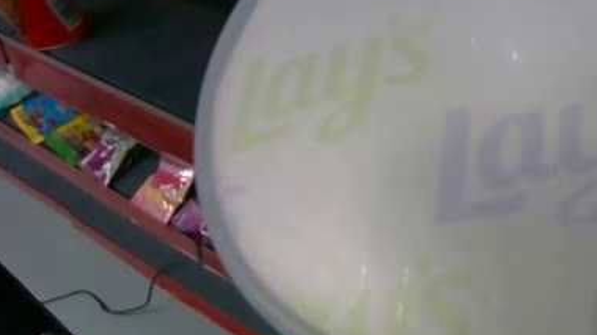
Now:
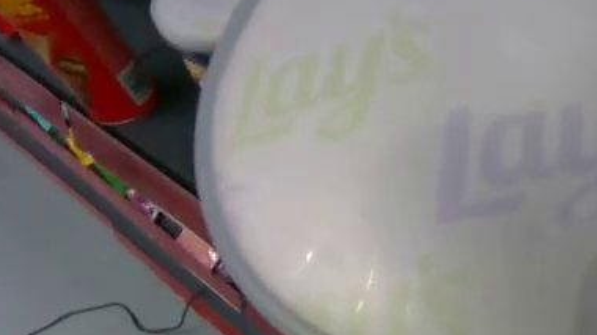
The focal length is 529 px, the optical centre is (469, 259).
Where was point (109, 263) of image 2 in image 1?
[71, 253]
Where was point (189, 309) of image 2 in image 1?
[154, 286]
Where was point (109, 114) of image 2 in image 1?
[41, 39]
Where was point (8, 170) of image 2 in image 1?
out of view
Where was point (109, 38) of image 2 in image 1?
out of view
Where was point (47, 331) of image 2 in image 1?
hidden
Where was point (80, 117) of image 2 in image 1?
[17, 47]
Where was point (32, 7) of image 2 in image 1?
out of view
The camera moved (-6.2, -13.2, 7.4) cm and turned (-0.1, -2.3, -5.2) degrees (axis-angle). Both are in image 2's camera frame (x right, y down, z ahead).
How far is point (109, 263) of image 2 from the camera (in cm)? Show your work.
In image 1: (71, 253)
Lens distortion: small
Corrected for the turn = (71, 253) rotated by (0.1, 2.3, 5.2) degrees = (105, 218)
Disparity in y = 218 - 263 = -45 px
Pixels from centre = 218 - 259 = -41 px
Depth = (focal length * move down - pixels from centre * move ahead) / disparity = (529 * (-13.2) - (-41) * 7.4) / (-45) = (-6982.8 - (-303.4)) / (-45) = -6679.4 / (-45) = 148.4 cm
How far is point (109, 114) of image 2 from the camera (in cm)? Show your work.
In image 1: (41, 39)
Lens distortion: small
Corrected for the turn = (41, 39) rotated by (0.1, 2.3, 5.2) degrees = (96, 9)
Disparity in y = 9 - 114 = -105 px
Pixels from centre = 9 - 259 = -250 px
Depth = (focal length * move down - pixels from centre * move ahead) / disparity = (529 * (-13.2) - (-250) * 7.4) / (-105) = (-6982.8 - (-1850)) / (-105) = -5132.8 / (-105) = 48.9 cm
